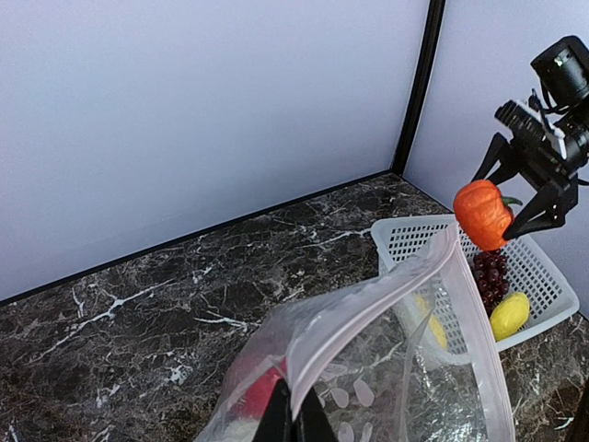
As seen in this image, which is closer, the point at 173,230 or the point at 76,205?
the point at 76,205

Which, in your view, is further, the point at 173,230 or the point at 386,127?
the point at 386,127

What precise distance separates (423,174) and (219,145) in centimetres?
60.5

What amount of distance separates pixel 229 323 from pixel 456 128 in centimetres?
71.1

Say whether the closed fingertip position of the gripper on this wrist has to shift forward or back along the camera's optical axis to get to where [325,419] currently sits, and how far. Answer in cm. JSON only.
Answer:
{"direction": "back", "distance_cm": 2.6}

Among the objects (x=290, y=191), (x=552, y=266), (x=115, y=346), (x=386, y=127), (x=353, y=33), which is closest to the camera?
(x=115, y=346)

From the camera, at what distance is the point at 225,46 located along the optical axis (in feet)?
1.454

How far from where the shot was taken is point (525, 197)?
0.594 meters

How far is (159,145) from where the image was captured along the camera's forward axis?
0.477m

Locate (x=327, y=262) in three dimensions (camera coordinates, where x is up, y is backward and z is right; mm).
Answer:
(-72, -558, 72)

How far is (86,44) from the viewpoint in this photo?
322 mm

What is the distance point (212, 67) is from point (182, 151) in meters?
0.149

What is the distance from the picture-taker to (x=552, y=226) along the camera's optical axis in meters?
0.251

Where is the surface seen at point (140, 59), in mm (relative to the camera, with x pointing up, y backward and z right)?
(235, -380, -211)

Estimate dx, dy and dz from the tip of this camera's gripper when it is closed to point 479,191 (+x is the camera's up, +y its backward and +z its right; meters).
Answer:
(0.087, -0.196, 0.201)

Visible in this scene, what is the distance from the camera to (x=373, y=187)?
2.549 ft

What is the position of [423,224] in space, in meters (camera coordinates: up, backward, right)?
(-0.003, -0.508, 0.235)

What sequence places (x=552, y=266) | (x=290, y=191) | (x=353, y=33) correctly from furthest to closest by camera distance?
(x=290, y=191) > (x=353, y=33) > (x=552, y=266)

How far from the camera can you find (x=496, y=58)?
554 mm

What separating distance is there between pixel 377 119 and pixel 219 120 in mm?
426

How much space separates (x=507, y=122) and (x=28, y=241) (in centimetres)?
67.0

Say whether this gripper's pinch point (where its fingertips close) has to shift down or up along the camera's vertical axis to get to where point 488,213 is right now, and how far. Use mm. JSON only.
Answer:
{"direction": "up", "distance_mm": 64}

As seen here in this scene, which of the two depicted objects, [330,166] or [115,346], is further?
[330,166]

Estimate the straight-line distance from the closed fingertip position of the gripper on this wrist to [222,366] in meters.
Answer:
0.338

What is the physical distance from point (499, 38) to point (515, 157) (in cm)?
46.8

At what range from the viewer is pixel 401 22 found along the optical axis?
23.85 inches

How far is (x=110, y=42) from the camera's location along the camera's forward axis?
1.118 ft
